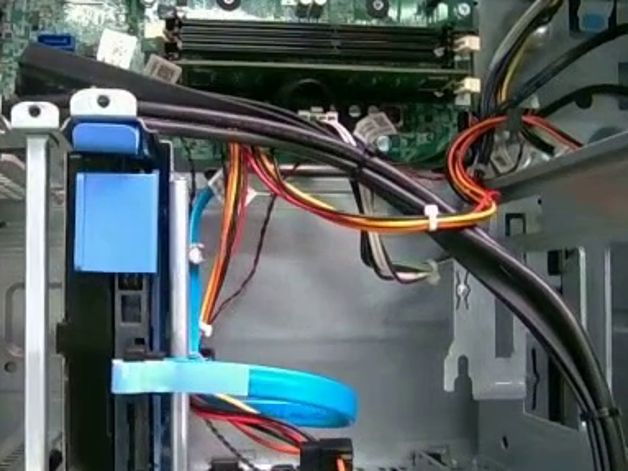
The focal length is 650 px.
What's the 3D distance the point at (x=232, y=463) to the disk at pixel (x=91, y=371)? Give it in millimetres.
161 mm
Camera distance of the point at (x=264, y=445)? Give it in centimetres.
31.0 cm
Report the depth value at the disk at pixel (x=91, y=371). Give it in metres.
0.166 m
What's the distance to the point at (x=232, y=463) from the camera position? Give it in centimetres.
30.7 cm
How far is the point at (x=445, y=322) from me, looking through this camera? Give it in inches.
13.7 in
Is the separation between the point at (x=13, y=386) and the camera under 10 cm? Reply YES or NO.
NO
